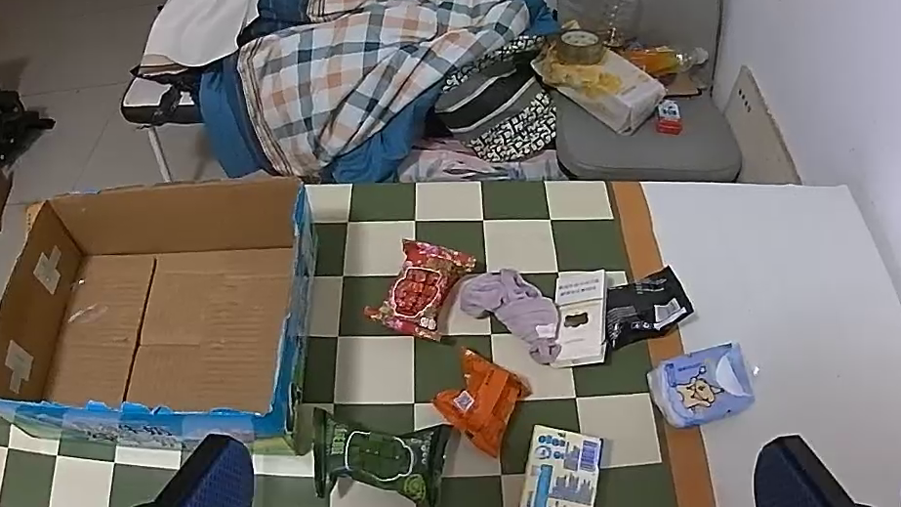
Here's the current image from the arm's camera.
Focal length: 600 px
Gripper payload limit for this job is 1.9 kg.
What's the grasp width for the black pouch at [647, 301]? The width of the black pouch at [647, 301] is 6.7 centimetres.
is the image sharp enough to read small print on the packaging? No, it's evenly lit but a bit soft, so the small print isn't legible.
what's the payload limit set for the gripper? The gripper payload limit is 1.9 kg.
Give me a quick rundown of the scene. An open cardboard box sits at the left of a table with a green and cream checkered cover, with assorted packets, a lilac cloth and small boxes spread out to its right. Two dark gripper tips show at the bottom edge. Behind the table are a pile of fabric, including a plaid piece, and a grey chair with items on it.
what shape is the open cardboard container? Rectangular, open-topped box
